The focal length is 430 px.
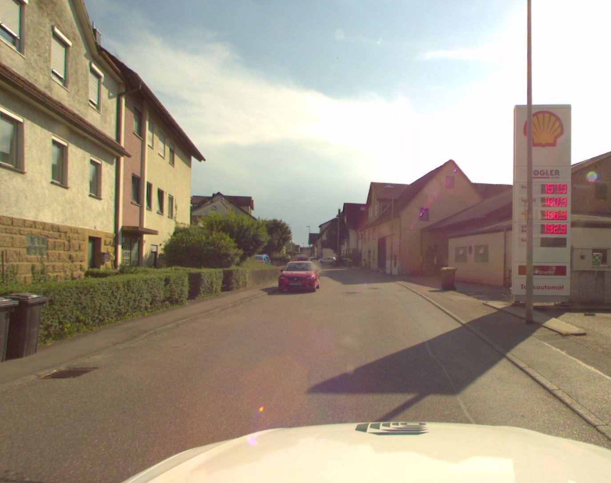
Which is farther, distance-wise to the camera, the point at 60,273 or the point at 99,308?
the point at 60,273

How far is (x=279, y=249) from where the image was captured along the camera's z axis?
54.6 metres

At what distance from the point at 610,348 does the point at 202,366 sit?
20.3 feet

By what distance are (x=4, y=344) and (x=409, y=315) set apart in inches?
324

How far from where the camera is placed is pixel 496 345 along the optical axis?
674 cm

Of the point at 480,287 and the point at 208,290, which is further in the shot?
the point at 480,287

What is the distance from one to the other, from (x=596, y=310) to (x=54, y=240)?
49.2 feet

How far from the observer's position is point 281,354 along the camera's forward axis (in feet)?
23.2

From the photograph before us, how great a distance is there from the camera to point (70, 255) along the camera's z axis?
13489 millimetres

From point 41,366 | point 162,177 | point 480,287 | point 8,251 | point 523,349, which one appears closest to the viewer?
point 523,349

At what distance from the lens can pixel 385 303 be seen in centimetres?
1454

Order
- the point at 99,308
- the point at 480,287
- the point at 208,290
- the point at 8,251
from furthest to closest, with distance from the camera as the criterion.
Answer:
the point at 480,287 → the point at 208,290 → the point at 8,251 → the point at 99,308

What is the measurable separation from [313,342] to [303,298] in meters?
9.72

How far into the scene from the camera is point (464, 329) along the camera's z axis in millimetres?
8606

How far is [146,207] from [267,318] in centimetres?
1110

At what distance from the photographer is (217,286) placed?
17.4 metres

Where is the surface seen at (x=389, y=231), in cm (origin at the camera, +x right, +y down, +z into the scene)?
(897, -100, 4414)

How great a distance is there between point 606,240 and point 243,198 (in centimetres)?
7034

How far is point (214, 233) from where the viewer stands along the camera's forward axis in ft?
66.3

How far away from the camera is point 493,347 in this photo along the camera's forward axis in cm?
663

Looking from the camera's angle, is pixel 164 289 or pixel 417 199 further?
pixel 417 199

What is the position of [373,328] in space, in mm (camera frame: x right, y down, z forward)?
(1522, 1877, 9201)

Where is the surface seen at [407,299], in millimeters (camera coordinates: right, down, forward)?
(3954, 2165, 15913)
